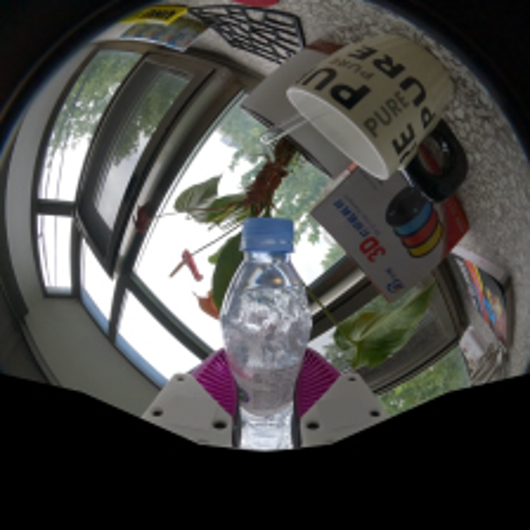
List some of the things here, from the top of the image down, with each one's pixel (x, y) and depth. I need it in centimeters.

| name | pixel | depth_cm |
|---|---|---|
| 3D printer filament box | [396, 233] | 25.0 |
| green potted plant | [382, 327] | 30.0 |

